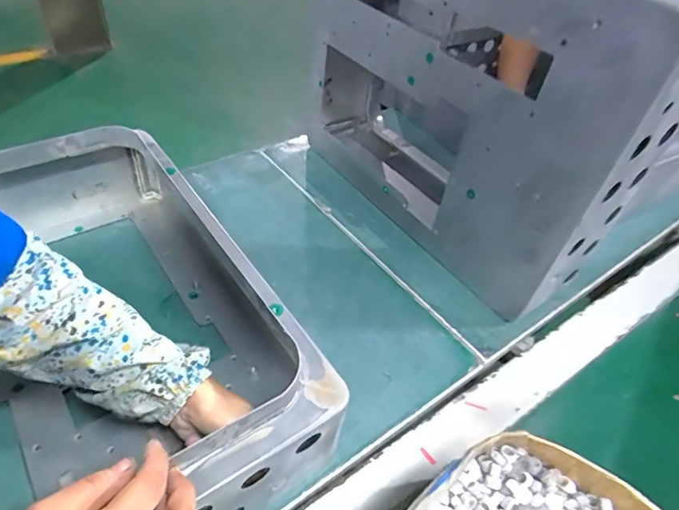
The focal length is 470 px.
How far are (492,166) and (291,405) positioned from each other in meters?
0.32

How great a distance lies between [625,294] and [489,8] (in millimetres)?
373

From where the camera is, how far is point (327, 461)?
41.8 centimetres

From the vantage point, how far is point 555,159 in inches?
16.88

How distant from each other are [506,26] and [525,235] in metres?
0.20

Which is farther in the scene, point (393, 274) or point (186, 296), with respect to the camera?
point (393, 274)

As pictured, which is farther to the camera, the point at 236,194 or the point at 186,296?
the point at 236,194

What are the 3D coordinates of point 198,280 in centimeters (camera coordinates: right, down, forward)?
(-17.0, 3.0, 55.6)

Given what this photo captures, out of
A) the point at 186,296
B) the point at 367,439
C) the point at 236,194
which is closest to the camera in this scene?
the point at 367,439

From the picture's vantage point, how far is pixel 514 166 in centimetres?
47.5

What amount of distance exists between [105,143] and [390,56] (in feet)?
1.14

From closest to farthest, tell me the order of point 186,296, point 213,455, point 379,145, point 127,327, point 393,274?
1. point 213,455
2. point 127,327
3. point 186,296
4. point 393,274
5. point 379,145

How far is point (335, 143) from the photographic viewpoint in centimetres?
71.3

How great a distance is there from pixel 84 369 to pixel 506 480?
12.78 inches

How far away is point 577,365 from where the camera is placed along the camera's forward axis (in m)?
0.51

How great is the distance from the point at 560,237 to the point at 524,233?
4.3 centimetres

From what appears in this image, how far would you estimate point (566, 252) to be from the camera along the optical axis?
18.61 inches

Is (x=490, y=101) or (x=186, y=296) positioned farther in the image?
(x=186, y=296)

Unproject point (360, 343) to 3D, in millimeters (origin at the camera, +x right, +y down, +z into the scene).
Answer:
(23, 99, 526)

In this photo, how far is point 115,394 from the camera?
1.205 ft

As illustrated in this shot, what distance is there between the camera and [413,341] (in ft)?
1.74

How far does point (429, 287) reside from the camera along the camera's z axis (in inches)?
23.05

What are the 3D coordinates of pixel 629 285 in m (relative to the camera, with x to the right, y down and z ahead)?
(0.353, 0.038, 0.591)
